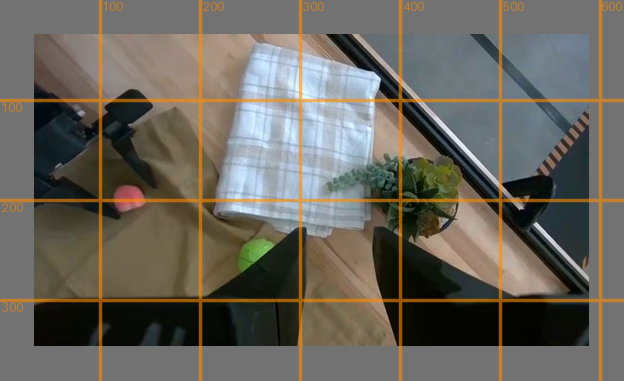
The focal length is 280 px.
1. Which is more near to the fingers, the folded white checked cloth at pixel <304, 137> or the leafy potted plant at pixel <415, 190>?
the leafy potted plant
